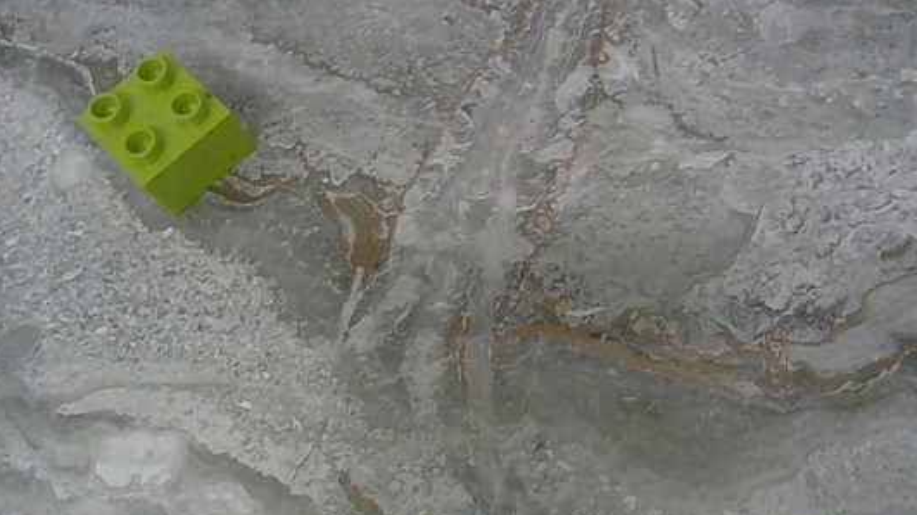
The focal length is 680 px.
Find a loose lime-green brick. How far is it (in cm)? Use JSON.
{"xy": [166, 130], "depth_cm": 18.3}
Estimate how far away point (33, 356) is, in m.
0.186
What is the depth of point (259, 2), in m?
0.218
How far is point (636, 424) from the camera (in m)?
0.174
